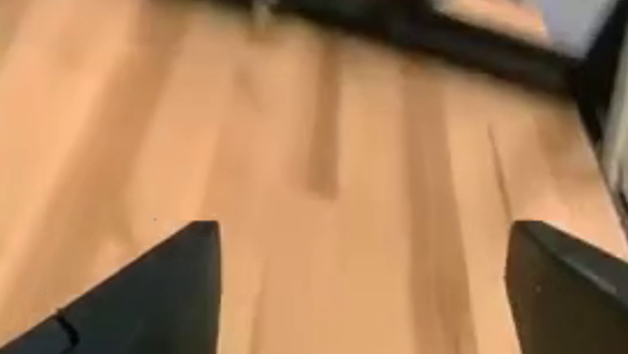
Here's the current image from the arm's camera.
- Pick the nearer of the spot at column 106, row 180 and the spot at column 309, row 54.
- The spot at column 106, row 180.
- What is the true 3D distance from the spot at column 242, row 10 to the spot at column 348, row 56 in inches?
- 3.9in.
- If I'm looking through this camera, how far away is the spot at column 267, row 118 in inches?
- 21.2in.
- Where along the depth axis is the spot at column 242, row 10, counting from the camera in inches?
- 25.0in.
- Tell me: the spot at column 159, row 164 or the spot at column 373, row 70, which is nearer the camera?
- The spot at column 159, row 164.
